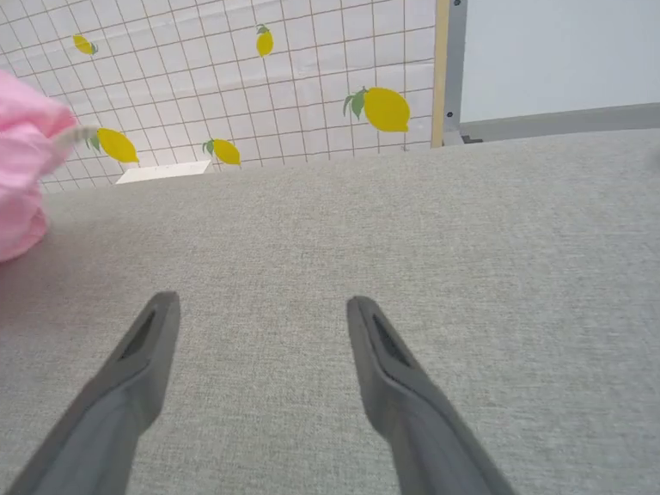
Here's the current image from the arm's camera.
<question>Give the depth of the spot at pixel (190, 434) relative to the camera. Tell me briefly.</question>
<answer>The depth is 17.5 cm.</answer>
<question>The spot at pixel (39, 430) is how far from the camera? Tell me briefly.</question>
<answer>Approximately 18.0 cm.</answer>
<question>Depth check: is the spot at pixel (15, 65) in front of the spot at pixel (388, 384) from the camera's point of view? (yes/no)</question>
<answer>no</answer>
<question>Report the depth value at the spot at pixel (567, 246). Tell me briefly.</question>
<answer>The spot at pixel (567, 246) sits about 24.7 cm away.</answer>
